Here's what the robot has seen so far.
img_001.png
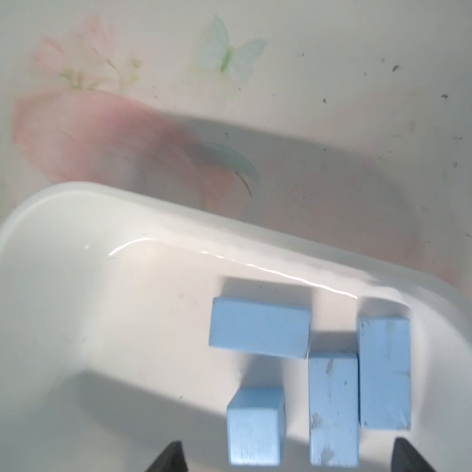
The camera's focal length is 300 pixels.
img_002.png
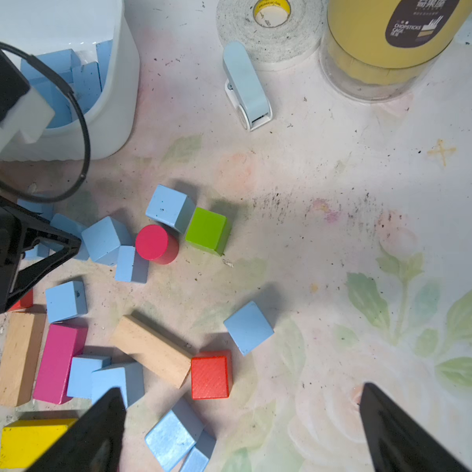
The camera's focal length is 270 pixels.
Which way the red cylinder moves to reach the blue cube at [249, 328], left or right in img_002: right.
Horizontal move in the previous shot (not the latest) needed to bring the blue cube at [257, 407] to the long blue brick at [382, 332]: right.
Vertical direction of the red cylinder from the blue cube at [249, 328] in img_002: up
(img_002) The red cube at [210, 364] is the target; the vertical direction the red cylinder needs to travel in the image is down.
